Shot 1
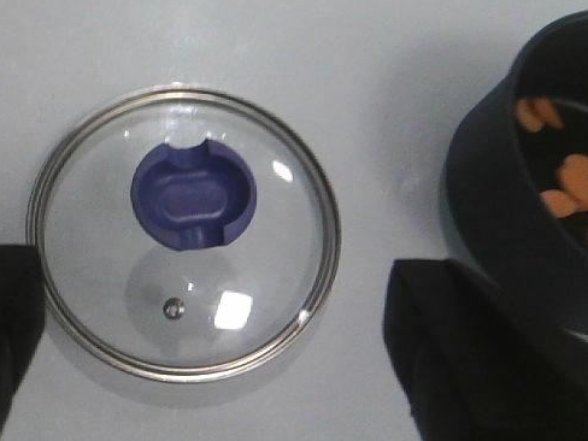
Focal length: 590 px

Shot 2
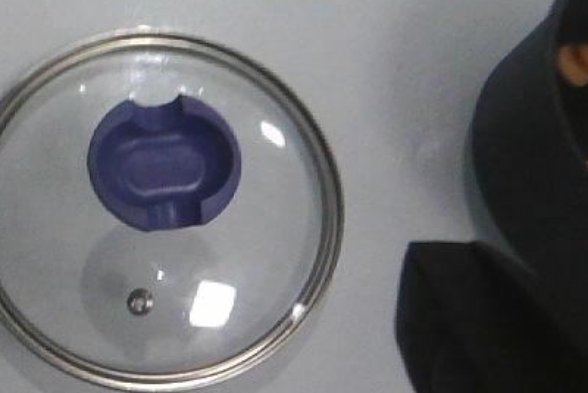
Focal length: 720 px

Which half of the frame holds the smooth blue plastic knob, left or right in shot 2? left
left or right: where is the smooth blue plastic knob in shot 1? left
